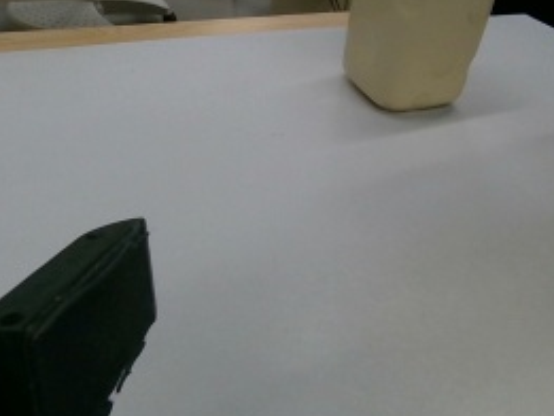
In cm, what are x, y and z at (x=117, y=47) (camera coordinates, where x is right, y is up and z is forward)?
(-13.5, 13.7, 40.5)

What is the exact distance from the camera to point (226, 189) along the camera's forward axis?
271 millimetres

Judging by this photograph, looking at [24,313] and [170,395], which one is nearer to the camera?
[24,313]

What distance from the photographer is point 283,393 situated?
179 millimetres

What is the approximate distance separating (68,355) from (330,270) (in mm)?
169

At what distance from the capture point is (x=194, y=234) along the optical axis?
242 mm

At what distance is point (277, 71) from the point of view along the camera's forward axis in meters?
0.40

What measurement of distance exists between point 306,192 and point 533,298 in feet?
0.44

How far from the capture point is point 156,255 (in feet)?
0.76

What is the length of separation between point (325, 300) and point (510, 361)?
8.5 cm

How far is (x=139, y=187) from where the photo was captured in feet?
0.88

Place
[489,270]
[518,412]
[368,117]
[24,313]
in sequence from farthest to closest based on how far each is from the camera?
[368,117] → [489,270] → [518,412] → [24,313]

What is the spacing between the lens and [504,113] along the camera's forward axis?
365 millimetres

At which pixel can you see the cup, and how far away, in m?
[419, 26], 0.301 m

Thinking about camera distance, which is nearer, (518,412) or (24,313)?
(24,313)

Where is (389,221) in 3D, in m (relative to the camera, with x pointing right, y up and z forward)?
(0.064, -0.008, 0.258)

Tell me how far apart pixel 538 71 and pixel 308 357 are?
40.2 centimetres

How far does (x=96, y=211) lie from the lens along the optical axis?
9.92 inches
